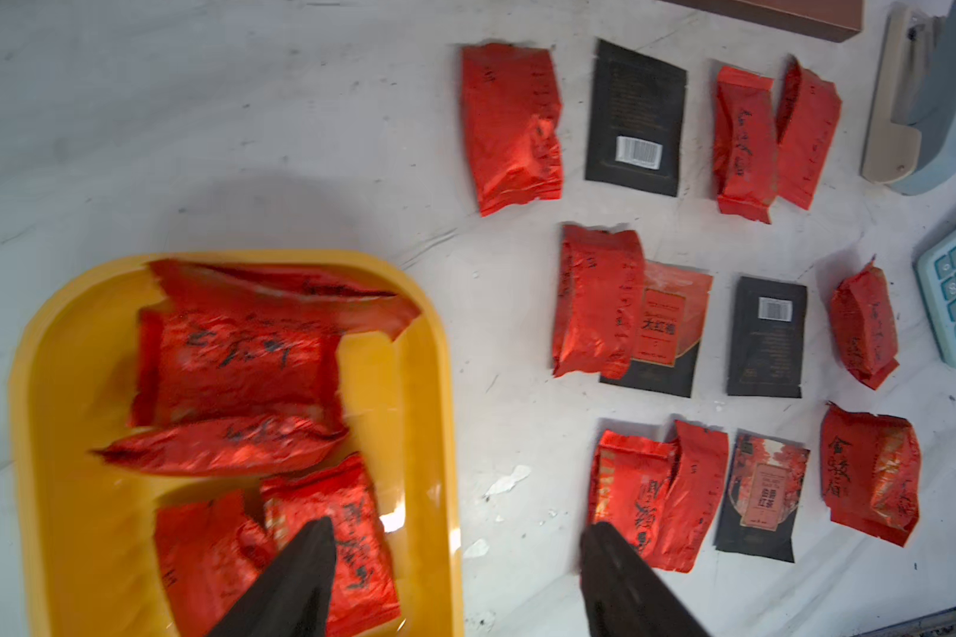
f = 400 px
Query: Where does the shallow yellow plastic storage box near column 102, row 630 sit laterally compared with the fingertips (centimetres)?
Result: About 16.3 cm to the left, I think.
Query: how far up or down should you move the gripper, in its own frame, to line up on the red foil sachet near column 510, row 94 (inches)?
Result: The up/down move of the end effector in its own frame that lines it up with the red foil sachet near column 510, row 94 is 3.6 in up.
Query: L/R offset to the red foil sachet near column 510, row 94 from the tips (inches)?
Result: About 1.1 in to the right.
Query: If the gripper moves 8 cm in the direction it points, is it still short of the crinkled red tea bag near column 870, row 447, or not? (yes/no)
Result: yes
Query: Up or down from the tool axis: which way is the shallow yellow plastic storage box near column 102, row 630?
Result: Shift down.
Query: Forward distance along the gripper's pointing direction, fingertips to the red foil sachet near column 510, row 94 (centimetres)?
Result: Roughly 19.6 cm ahead of the tips.
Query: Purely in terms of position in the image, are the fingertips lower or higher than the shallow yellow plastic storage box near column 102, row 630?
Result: The fingertips are higher in the image.
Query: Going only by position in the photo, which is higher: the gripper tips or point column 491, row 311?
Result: In the photo, point column 491, row 311 appears higher than the gripper tips.
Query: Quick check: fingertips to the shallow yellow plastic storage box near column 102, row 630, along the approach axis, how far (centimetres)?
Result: That'd be 3.9 cm.
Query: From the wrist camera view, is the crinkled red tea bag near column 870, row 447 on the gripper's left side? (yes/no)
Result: no
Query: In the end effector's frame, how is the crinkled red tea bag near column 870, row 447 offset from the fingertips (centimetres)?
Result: The gripper should go 32.2 cm to the right, 14.0 cm down and 17.5 cm forward.
